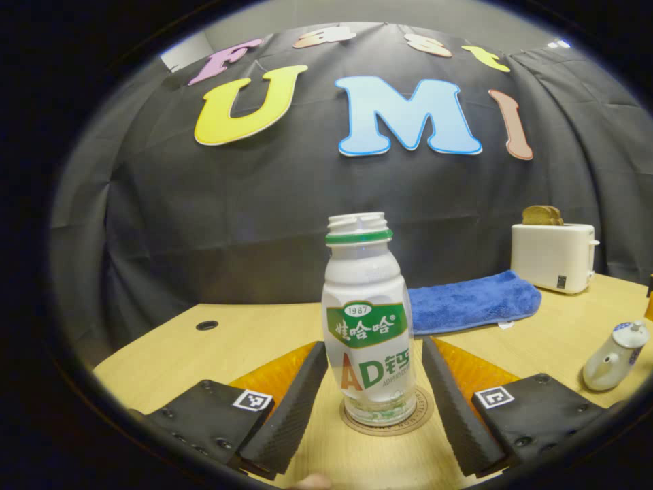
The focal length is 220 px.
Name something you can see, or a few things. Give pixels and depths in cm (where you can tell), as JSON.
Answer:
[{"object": "uncapped white bottle", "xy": [369, 319], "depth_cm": 10.6}, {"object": "teapot", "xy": [613, 357]}, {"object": "round coaster", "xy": [419, 412]}]

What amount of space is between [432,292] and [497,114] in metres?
0.627

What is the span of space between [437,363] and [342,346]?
5.7 centimetres

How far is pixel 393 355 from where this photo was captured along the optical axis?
110 millimetres

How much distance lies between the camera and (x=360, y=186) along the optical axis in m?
0.447

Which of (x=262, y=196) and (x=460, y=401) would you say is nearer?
(x=460, y=401)

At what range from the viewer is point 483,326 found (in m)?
0.264

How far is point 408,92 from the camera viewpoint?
0.400 metres

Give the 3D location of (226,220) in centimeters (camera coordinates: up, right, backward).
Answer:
(6.8, -24.9, -49.8)

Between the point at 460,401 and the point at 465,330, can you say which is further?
the point at 465,330

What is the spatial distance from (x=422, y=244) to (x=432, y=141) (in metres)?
0.282

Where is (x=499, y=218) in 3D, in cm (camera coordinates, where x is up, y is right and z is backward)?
(8.0, 42.3, -41.1)

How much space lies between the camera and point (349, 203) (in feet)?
1.486

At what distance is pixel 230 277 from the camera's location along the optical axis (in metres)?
0.519

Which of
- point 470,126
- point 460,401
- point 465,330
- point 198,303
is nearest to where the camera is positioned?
point 460,401

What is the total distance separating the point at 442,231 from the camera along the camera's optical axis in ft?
1.426

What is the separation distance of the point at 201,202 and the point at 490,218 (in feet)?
2.431

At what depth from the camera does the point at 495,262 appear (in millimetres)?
424
